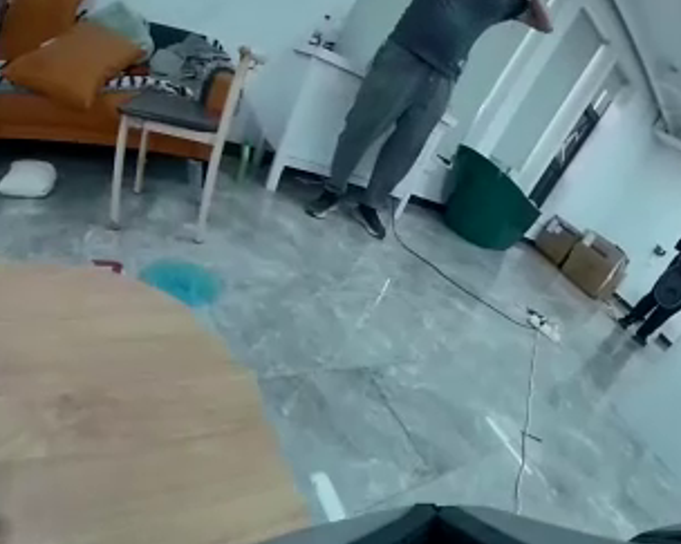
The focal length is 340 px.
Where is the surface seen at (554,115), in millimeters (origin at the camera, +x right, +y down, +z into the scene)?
(2201, -1842, 3170)

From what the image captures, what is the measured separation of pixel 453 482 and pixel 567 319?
2082 millimetres

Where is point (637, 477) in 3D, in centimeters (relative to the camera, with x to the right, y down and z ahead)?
(121.3, 84.3, 88.5)

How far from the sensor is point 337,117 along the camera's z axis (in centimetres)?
188.5

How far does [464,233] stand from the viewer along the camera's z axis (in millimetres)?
2796

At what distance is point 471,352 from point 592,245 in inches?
127.81

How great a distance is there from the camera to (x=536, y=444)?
0.926 m

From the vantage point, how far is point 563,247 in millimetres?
3657

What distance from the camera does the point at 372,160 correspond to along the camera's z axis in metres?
2.134

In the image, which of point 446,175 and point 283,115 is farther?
point 446,175

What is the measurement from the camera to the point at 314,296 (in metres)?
1.251

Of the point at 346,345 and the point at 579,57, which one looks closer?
the point at 346,345

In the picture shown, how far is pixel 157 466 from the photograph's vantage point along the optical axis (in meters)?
0.200

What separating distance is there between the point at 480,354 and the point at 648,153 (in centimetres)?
504.4

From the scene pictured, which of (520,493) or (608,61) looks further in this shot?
(608,61)

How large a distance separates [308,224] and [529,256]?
277.9 centimetres

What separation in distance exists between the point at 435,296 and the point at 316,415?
0.988m

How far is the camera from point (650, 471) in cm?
94.3

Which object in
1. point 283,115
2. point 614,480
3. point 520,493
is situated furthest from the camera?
point 283,115

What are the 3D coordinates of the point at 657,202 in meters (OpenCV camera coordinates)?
(4.369, -1.250, 3.547)

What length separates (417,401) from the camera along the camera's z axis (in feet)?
3.125

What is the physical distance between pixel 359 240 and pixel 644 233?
4581 millimetres

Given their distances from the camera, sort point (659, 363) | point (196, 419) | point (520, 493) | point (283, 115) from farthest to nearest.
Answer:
point (283, 115) → point (659, 363) → point (520, 493) → point (196, 419)
